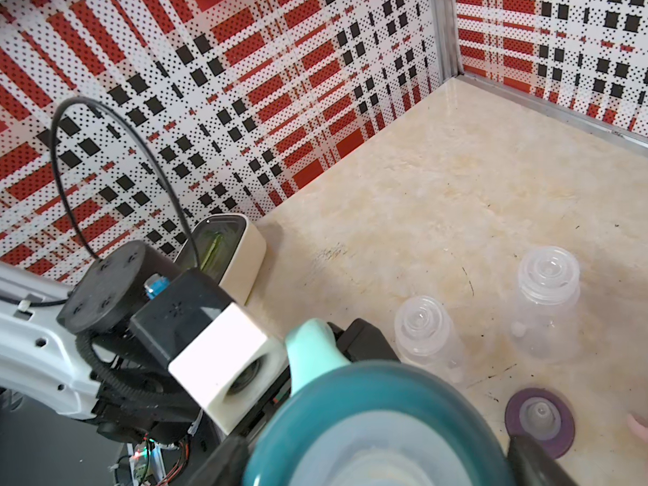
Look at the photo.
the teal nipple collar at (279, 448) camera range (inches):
3
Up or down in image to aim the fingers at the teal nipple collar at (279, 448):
up
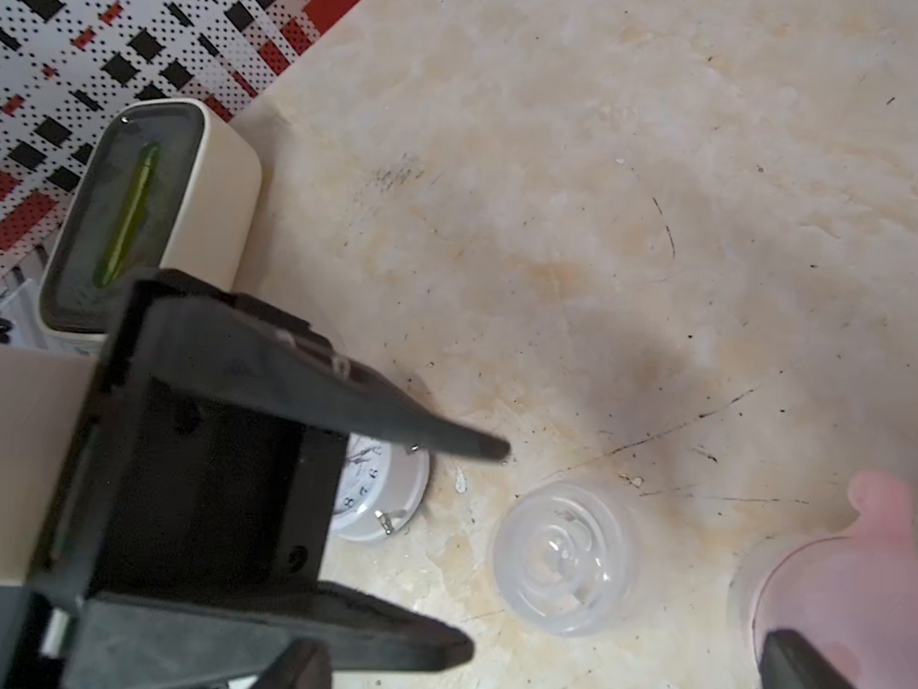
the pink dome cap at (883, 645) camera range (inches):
6
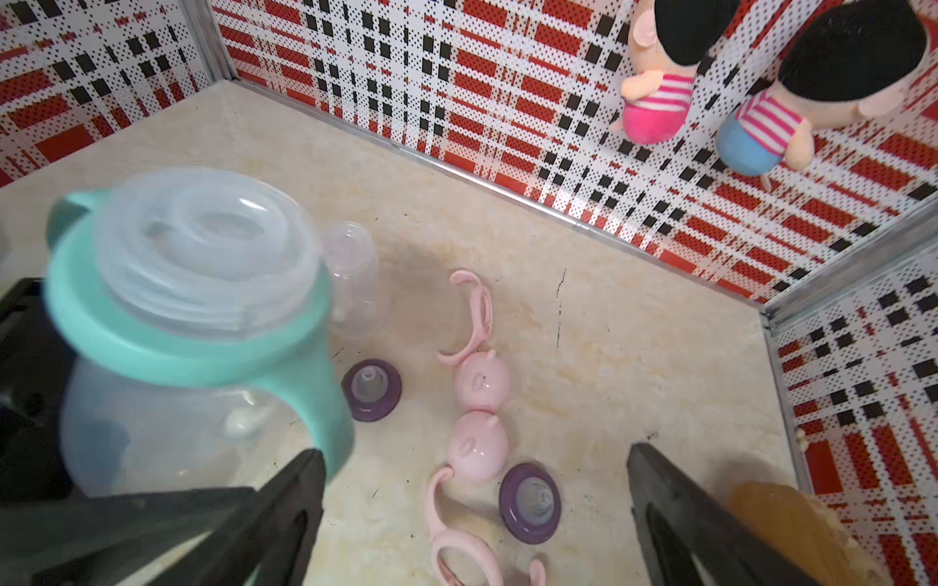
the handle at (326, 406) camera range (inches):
4
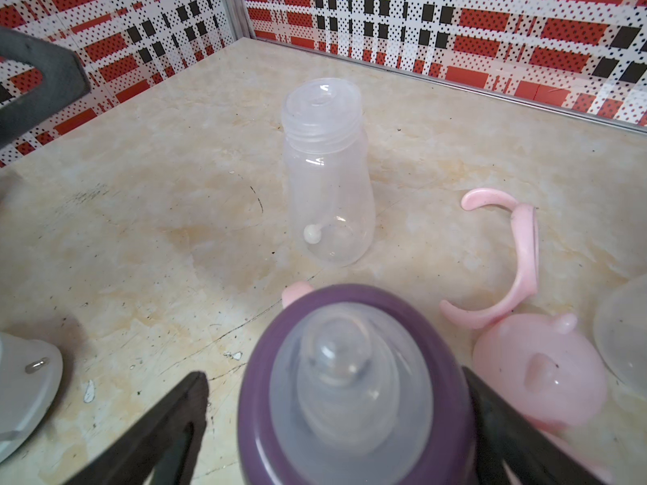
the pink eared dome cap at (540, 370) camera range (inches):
6
